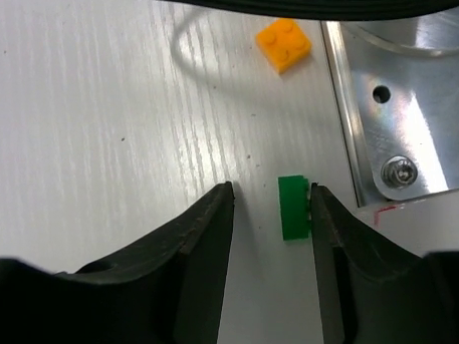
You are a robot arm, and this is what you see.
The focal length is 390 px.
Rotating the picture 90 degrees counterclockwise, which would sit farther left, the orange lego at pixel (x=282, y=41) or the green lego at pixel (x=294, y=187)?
the orange lego
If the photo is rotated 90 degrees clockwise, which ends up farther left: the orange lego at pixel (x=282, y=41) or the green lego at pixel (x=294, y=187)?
the green lego
